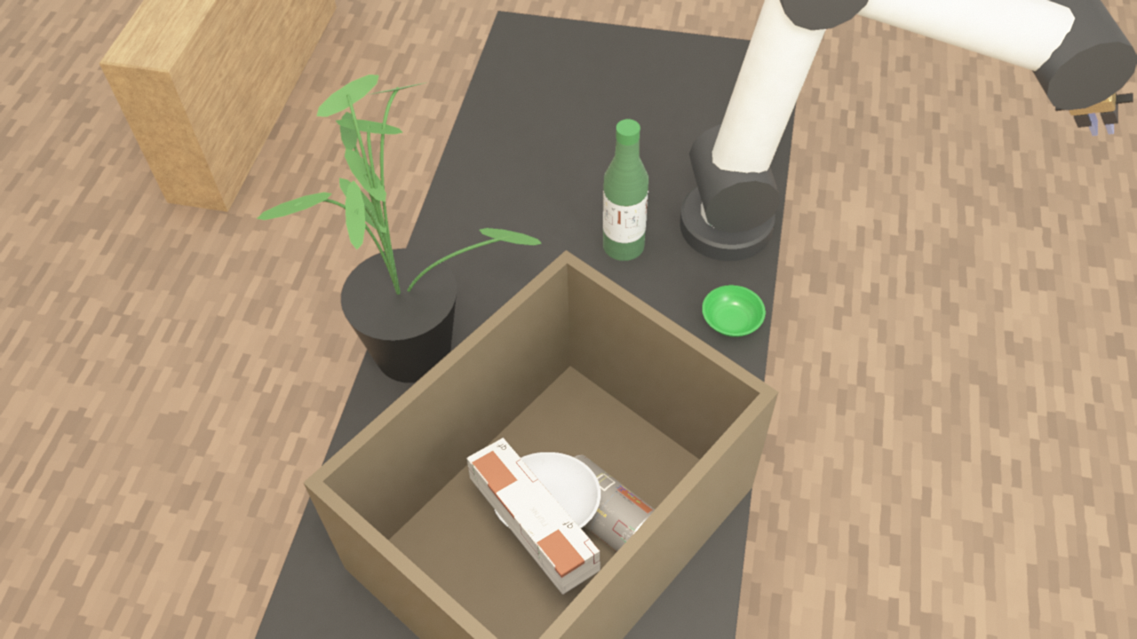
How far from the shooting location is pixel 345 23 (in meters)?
2.870

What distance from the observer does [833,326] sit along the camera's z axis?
2237 mm

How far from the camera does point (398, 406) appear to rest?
3.593ft

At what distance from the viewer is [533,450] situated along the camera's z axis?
130.7 centimetres

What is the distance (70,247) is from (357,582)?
5.174 ft

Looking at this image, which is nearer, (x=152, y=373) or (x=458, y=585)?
(x=458, y=585)

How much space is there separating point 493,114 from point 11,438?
124.4 cm

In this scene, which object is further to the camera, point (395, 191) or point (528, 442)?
point (395, 191)

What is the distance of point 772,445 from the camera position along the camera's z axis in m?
2.068

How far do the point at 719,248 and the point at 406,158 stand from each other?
129.2 centimetres

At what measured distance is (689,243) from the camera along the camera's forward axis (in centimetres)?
149.5

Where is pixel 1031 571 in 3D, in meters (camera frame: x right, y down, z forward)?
(0.851, 0.463, 1.905)

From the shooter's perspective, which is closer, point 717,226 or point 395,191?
point 717,226

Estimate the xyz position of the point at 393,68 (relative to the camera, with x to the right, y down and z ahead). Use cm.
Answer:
(-46.6, -66.6, 275.5)

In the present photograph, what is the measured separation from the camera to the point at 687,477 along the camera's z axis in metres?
1.040

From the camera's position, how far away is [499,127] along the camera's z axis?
5.429 ft

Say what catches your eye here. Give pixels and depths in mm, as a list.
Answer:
- bottle [625, 196]: 1380 mm

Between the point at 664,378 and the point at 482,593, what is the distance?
1.072ft
